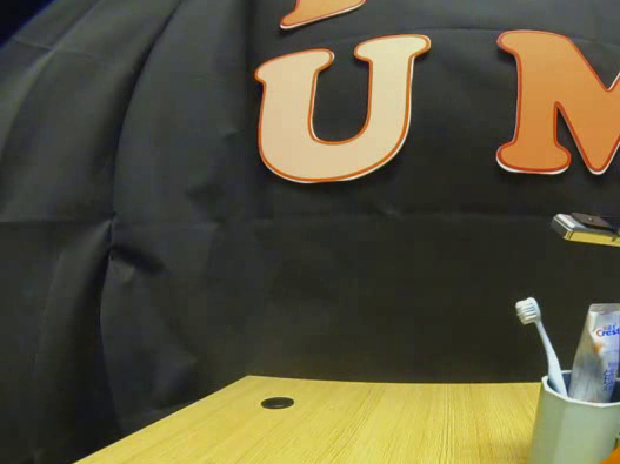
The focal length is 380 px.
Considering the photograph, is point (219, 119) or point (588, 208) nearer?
point (588, 208)

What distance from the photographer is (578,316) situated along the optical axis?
19.96 inches

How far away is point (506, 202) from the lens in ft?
1.793

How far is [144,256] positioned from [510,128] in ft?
2.209

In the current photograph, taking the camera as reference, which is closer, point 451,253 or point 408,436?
point 408,436

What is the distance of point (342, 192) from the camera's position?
63.9 centimetres

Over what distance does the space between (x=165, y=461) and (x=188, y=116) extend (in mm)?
650

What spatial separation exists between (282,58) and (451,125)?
36.7 cm

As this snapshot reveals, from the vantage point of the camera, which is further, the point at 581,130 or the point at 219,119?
the point at 219,119

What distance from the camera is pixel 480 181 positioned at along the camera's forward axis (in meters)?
0.560

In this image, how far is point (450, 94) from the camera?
0.572m

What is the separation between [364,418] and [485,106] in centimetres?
59.6

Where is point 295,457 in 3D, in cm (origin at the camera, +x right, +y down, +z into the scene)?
(-4.0, 30.1, 38.7)

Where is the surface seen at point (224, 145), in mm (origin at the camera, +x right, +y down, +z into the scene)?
(-179, -196, 720)

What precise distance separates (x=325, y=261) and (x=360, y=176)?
0.569 feet

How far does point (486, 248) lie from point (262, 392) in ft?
1.600

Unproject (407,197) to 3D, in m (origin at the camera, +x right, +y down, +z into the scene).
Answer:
(0.155, -0.065, 0.601)

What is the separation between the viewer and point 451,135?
574 millimetres

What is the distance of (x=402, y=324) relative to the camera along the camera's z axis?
0.615 meters

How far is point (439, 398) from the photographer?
529 mm

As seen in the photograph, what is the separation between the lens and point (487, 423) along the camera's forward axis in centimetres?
41.6
